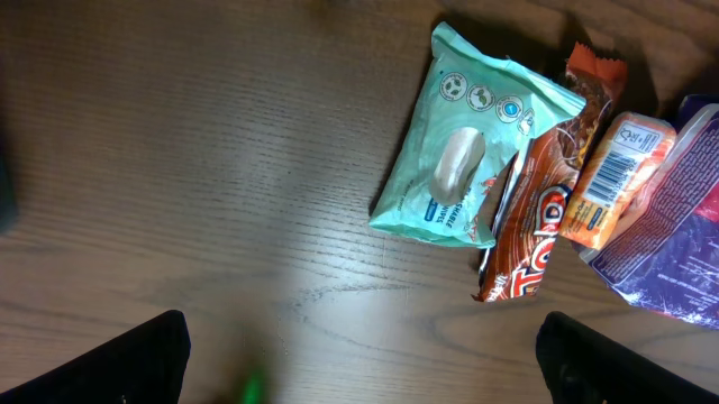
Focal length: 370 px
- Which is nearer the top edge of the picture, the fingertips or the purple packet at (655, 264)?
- The purple packet at (655, 264).
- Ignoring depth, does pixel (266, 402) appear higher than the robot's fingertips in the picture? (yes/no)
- No.
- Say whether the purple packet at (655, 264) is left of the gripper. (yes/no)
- No.
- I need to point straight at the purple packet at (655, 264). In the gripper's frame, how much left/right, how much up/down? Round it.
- 17 cm right and 5 cm down.
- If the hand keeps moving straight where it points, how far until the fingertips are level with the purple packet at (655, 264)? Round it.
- 10 cm forward.
